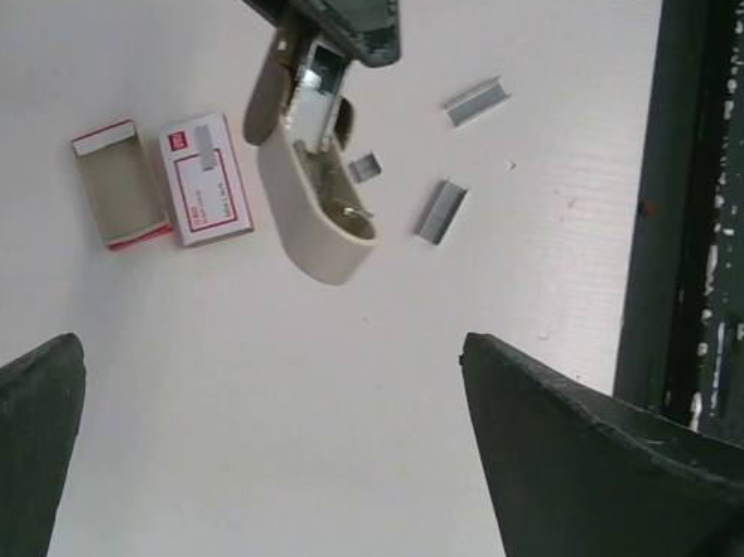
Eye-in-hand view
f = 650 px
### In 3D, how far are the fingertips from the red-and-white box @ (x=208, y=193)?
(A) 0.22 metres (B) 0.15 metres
(A)

